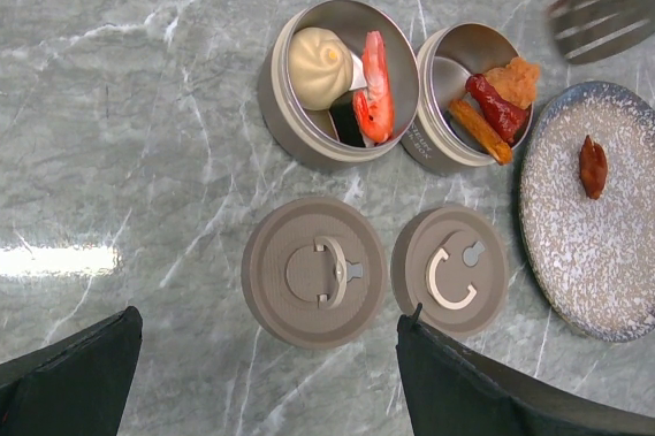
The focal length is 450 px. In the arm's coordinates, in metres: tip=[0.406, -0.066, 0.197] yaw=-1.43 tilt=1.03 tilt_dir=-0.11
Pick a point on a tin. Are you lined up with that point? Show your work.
Tin: pixel (454, 66)
Going straight down, the gripper lands at: (179, 317)
Offset right in the picture ≈ 0.231 m
Offset up in the picture ≈ 0.227 m
Picture right, in the arm's axes = (cos(yaw), sin(yaw)) = (cos(-1.43), sin(-1.43)) = (0.140, -0.990)
Picture up, in the arm's axes = (-sin(yaw), cos(yaw)) = (0.990, 0.140)
Move = offset right × picture right + offset up × picture up = 0.231 × (0.140, -0.990) + 0.227 × (0.990, 0.140) = (0.257, -0.197) m
Target = tip + move = (0.406, -0.066) + (0.257, -0.197) = (0.663, -0.263) m
Length of the move = √(0.257² + (-0.197)²) = 0.324 m
Lined up (within 0.02 m)? 0.324 ≥ 0.02, so no
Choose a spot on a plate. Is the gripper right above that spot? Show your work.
Plate: pixel (576, 261)
Going straight down, the gripper lands at: (179, 317)
Offset right in the picture ≈ 0.396 m
Offset up in the picture ≈ 0.060 m
Picture right, in the arm's axes = (cos(yaw), sin(yaw)) = (cos(-1.43), sin(-1.43)) = (0.140, -0.990)
Picture up, in the arm's axes = (-sin(yaw), cos(yaw)) = (0.990, 0.140)
Move = offset right × picture right + offset up × picture up = 0.396 × (0.140, -0.990) + 0.060 × (0.990, 0.140) = (0.115, -0.384) m
Target = tip + move = (0.406, -0.066) + (0.115, -0.384) = (0.521, -0.450) m
Length of the move = √(0.115² + (-0.384)²) = 0.401 m
Lined up (within 0.02 m)? 0.401 ≥ 0.02, so no
